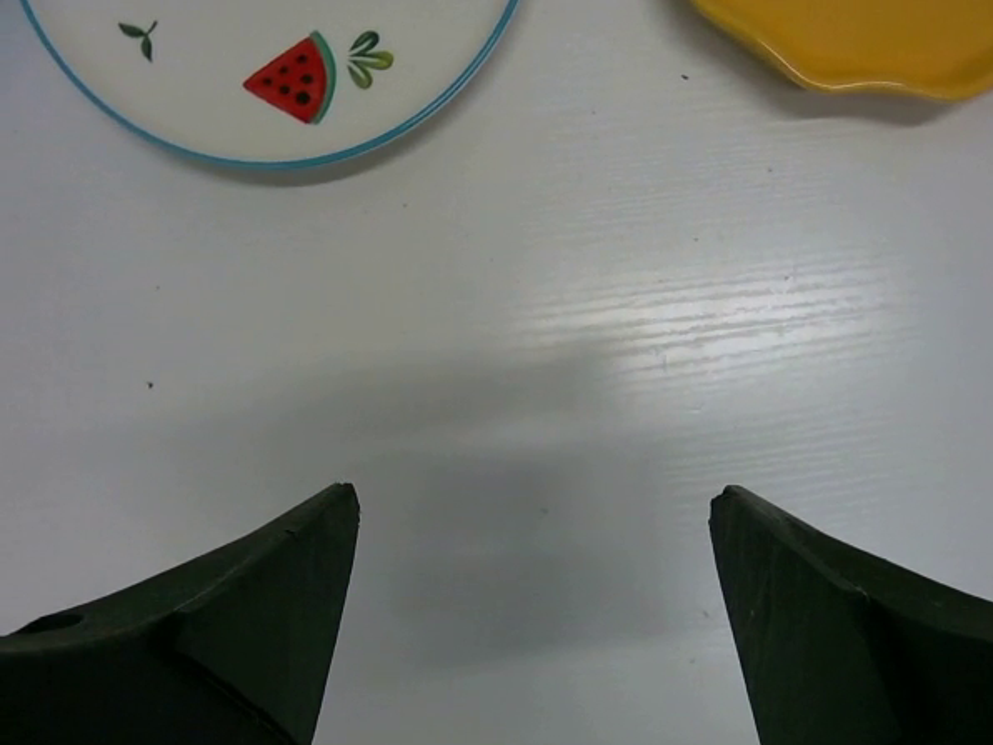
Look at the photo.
the fruit plate at (239, 80) less than 0.4 meters from the end effector fingertips
Format: JSON
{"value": true}
